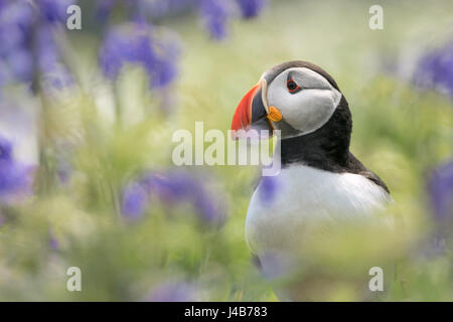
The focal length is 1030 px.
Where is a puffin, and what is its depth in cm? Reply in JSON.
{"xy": [304, 167], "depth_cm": 80.2}
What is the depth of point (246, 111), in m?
0.80
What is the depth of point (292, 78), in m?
0.79
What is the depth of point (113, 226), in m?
0.61
